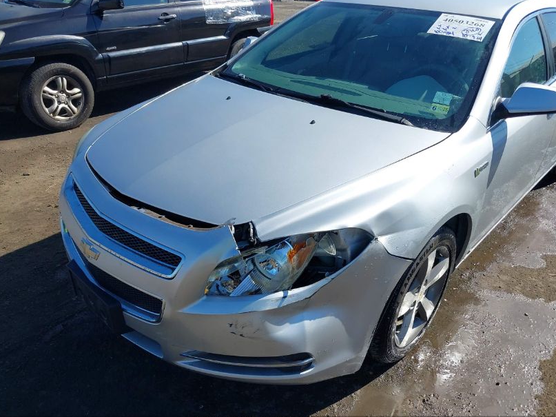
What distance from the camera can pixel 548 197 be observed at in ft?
14.9

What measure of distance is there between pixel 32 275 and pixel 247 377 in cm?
182

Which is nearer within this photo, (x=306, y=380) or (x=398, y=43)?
(x=306, y=380)

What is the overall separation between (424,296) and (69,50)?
4374 millimetres

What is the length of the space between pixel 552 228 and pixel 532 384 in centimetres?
185

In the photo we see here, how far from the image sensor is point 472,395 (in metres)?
2.51

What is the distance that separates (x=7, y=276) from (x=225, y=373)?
6.04 feet

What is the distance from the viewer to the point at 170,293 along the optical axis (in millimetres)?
1938

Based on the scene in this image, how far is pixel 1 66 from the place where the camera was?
4.82 meters

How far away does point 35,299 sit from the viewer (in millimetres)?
2971

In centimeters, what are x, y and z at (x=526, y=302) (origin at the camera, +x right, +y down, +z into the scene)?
(157, 59, 322)

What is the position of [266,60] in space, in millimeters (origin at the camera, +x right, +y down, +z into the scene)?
(-78, -984, 3391)

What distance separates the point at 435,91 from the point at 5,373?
2644mm

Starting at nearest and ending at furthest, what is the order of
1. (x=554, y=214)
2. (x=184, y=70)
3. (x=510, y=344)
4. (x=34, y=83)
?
(x=510, y=344)
(x=554, y=214)
(x=34, y=83)
(x=184, y=70)

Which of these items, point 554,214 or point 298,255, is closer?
point 298,255

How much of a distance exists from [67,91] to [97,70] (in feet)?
1.33

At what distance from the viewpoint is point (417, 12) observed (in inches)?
126

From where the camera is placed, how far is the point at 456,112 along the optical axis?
2628 mm

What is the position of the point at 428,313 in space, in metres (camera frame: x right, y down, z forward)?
(0.81, 0.57, 2.74)

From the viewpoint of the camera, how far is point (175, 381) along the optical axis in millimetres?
2503

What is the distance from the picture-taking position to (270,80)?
3.16 metres

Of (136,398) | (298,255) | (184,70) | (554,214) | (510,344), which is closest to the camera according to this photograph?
(298,255)
